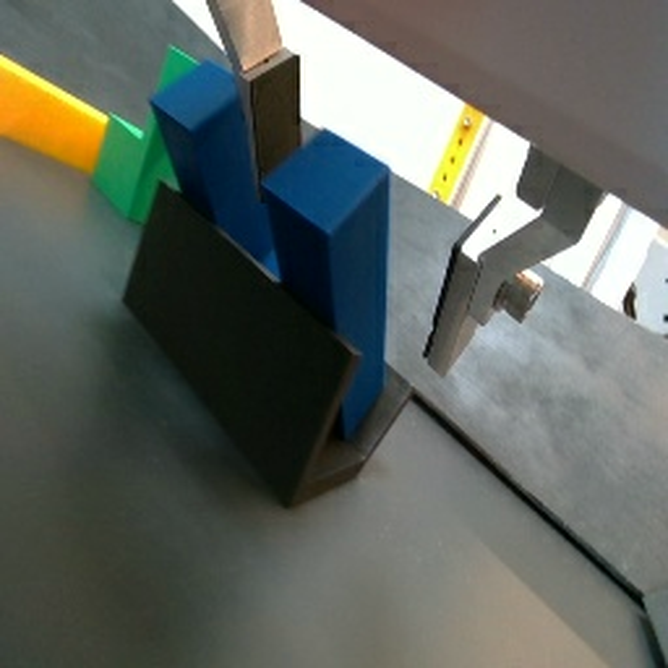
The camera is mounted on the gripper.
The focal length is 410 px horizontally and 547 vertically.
I'm trying to figure out if pixel [523, 421] or pixel [238, 457] is closer to the camera. Which?
pixel [238, 457]
I'm trying to figure out if pixel [150, 87] or pixel [217, 369] is closer to the camera. Which?
pixel [217, 369]
Give me the depth of pixel [335, 525]. (in cm) Number only.
15.3
Say whether pixel [343, 531] is located less than 20 cm from the camera that shot this. Return a boolean.
true
What's the distance to pixel [309, 356] from the camera position (cm)? Number only.
14.3
distance pixel [150, 87] and pixel [238, 457]
(in cm) Number only.
46.3
